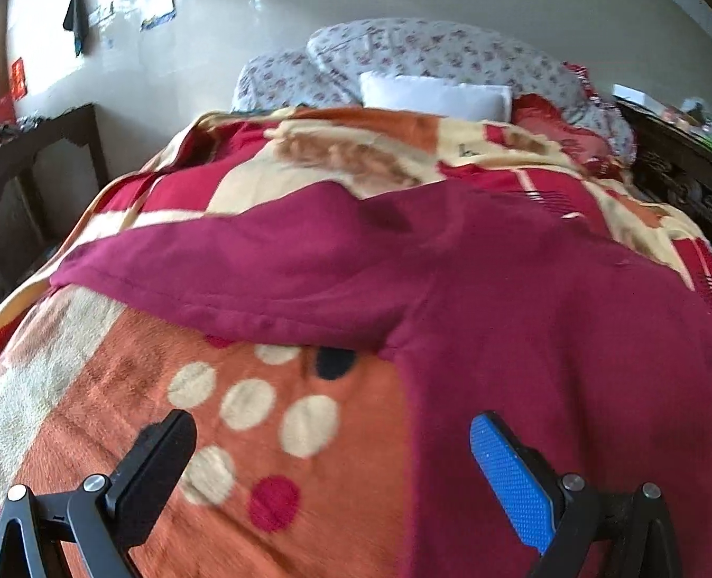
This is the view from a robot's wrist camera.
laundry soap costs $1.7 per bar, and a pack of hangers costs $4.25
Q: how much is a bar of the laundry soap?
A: a bar of laundry soap costs $1.7.
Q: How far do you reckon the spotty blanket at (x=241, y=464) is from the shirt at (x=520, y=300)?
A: 20.6 cm
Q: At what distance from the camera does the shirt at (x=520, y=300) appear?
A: 20.7 cm
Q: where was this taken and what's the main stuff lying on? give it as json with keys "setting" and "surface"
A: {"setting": "bedroom", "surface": "bed covered with a patterned blanket"}
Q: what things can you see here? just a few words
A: maroon long-sleeved top, patterned blanket, pillows, gripper jaws, dark wooden furniture
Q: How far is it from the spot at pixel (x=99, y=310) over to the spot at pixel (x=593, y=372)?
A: 37.9 cm
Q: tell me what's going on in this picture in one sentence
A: a maroon long-sleeved garment is spread out on a colorful blanket with pillows behind it, and two black gripper jaws show at the bottom.
